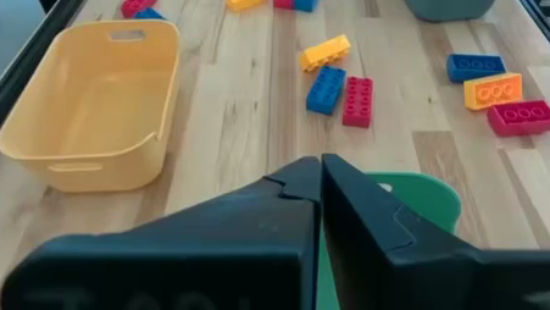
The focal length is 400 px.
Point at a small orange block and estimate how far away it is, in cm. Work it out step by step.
Pixel: (495, 89)
Endpoints: (465, 96), (521, 86)
Size in the image = √((521 − 465)² + (96 − 86)²) = 57 px
Actual size ≈ 6.8 cm
Depth = focal length × actual size ÷ size in the image = 400 × 6.8 ÷ 57 = 47.7 cm
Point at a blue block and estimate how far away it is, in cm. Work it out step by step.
Pixel: (468, 67)
Endpoints: (446, 68), (505, 68)
Size in the image = 505 − 446 = 59 px
Actual size ≈ 7.4 cm
Depth = focal length × actual size ÷ size in the image = 400 × 7.4 ÷ 59 = 50.2 cm
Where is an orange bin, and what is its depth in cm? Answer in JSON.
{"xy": [84, 132], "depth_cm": 45.1}
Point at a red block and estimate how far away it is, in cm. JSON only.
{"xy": [357, 106], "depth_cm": 45.2}
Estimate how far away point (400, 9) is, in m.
0.617
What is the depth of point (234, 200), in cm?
6.8
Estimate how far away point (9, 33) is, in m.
1.949
